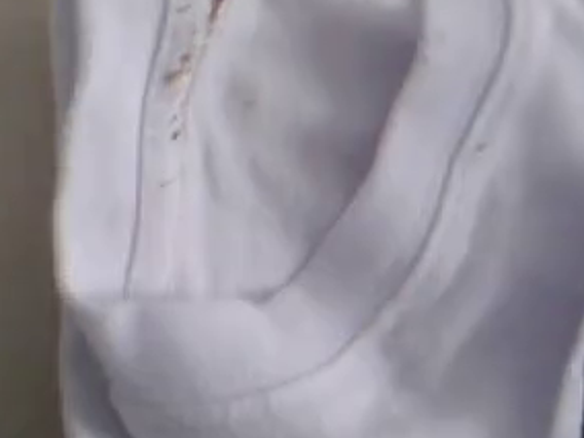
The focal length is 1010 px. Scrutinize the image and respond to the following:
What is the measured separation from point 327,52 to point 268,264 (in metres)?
0.041

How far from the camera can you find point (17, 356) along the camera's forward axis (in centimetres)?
18.3

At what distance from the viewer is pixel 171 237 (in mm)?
173

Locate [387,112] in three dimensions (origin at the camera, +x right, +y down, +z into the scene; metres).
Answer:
(0.019, -0.021, 0.195)

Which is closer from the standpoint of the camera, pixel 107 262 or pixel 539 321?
pixel 107 262

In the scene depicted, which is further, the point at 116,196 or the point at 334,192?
the point at 334,192

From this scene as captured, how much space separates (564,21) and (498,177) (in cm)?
3.3

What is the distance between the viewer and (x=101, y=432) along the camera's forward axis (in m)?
0.169

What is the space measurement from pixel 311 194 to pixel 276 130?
0.014 m

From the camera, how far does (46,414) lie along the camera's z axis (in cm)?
18.6

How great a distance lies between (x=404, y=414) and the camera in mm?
187

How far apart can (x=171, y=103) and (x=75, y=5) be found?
0.023 meters

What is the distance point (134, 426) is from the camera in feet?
0.550

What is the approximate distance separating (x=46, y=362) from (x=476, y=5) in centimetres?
10.2

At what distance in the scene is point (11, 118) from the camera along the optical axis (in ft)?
0.590

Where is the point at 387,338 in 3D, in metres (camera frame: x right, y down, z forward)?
(0.018, 0.022, 0.189)

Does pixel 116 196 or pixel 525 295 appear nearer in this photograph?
pixel 116 196

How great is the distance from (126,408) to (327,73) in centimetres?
7.1

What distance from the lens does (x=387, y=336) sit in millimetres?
190

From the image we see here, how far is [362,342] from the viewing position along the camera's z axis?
7.34 inches

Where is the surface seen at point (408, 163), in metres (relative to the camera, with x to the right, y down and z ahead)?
(0.022, -0.011, 0.191)
